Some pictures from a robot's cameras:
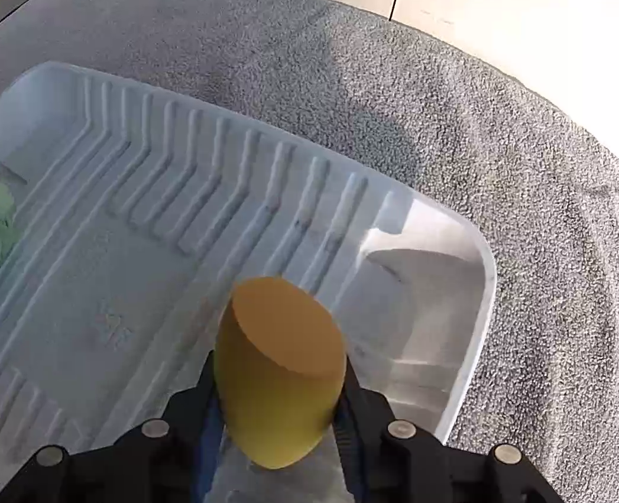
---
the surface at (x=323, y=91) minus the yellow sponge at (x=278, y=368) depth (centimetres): 11.6
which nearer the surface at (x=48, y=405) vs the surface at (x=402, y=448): surface at (x=402, y=448)
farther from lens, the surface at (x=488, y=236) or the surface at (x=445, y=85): surface at (x=445, y=85)
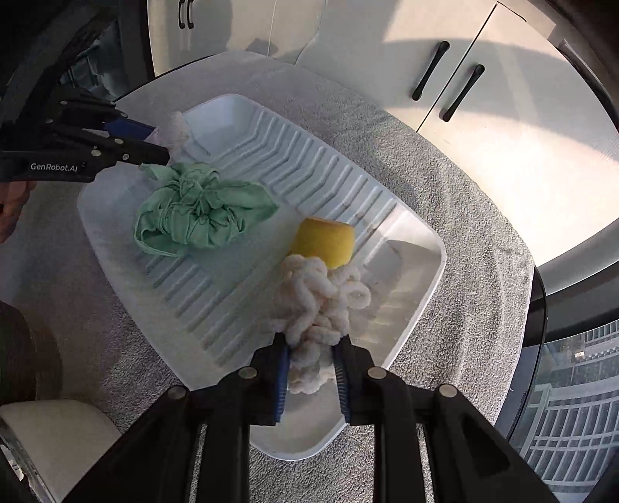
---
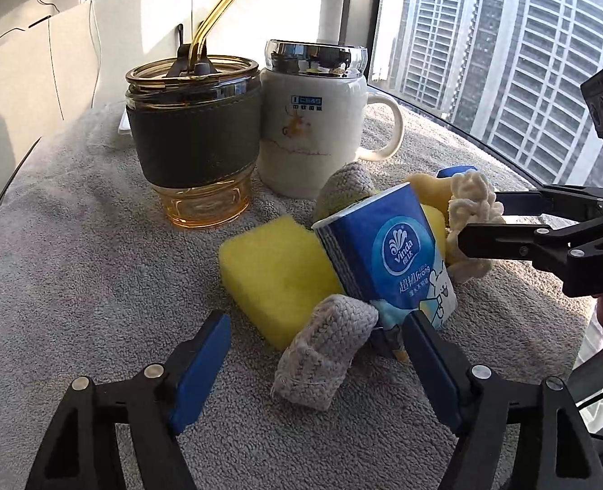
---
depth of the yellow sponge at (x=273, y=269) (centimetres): 13.7
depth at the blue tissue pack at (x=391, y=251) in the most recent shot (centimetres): 11.7
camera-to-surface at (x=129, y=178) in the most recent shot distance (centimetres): 23.6
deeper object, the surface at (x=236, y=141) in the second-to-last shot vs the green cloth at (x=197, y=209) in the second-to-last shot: surface at (x=236, y=141) in the second-to-last shot
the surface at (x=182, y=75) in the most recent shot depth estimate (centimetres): 13.8
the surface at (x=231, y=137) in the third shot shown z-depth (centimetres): 14.9
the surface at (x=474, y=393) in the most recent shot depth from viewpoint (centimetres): 6.0
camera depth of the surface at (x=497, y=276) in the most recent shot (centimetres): 17.5
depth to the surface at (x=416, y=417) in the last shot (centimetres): 10.8
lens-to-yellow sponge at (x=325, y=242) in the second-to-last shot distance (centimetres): 14.3
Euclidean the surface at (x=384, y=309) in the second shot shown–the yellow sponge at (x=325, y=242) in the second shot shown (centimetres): 6.7
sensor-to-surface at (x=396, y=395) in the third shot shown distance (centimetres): 11.7
